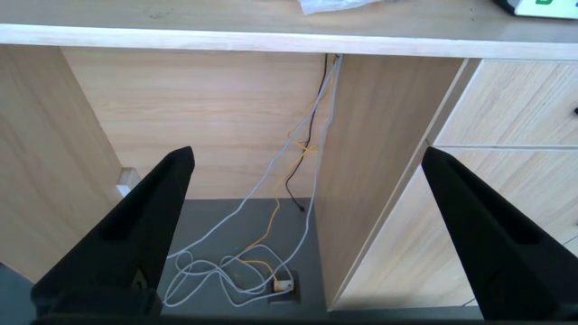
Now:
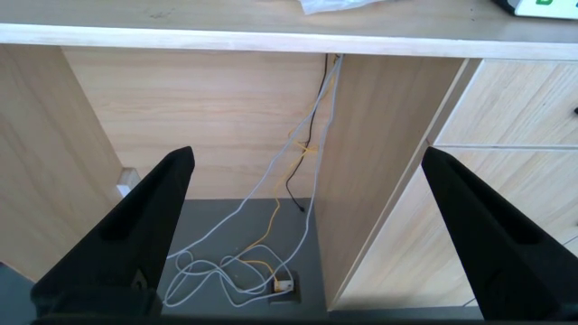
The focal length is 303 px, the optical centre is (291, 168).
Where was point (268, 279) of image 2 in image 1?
[268, 279]
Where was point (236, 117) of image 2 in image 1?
[235, 117]
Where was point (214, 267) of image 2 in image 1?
[214, 267]
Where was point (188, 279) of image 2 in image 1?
[188, 279]
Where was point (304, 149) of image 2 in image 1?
[304, 149]
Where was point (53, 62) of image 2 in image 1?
[53, 62]
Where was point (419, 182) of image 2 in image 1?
[419, 182]
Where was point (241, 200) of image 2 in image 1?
[241, 200]
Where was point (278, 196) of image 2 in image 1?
[278, 196]
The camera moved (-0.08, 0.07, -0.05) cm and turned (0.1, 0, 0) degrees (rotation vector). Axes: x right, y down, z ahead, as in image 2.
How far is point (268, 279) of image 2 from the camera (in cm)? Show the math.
Match in image 1: (268, 279)
Lens distortion: small
With the camera's turn undone = (268, 279) rotated by (-0.1, 0, 0) degrees = (268, 280)
Disparity in y = 280 − 279 = 1 px, too small to triangulate
Depth ≈ 110.6 cm
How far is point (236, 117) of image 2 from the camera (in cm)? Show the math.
Match in image 1: (235, 117)
Lens distortion: small
With the camera's turn undone = (235, 117) rotated by (-0.1, 0, 0) degrees = (235, 118)
Disparity in x = 235 − 236 = -1 px, too small to triangulate
Depth ≈ 99.6 cm
